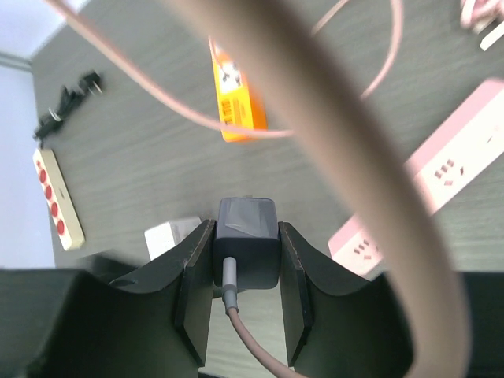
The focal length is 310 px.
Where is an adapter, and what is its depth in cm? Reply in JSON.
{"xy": [247, 238], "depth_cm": 12.4}
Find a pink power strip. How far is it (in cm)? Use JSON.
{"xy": [466, 143], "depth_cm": 24.4}
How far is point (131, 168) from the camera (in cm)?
55.7
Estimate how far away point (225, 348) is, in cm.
44.5
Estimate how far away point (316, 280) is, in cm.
7.3
